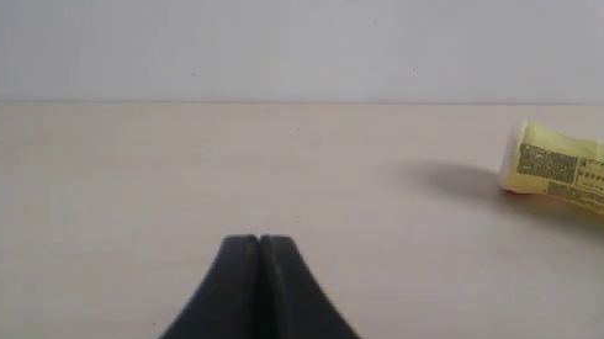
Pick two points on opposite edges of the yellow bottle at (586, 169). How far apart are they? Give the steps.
Physical size ≈ 5.6 cm
Endpoints: (576, 204), (595, 141)
Size in the image = √((595 − 576)² + (204 − 141)²) = 66 px
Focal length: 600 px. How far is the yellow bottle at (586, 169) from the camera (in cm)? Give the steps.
Depth = focal length × physical size / size in the image = 600 × 5.6 / 66 = 50.9 cm
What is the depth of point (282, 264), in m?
0.10
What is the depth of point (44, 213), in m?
0.51
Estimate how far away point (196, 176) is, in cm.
56.5
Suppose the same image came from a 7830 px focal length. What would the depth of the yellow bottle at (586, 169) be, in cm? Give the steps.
Depth = focal length × physical size / size in the image = 7830 × 5.6 / 66 = 664.4 cm
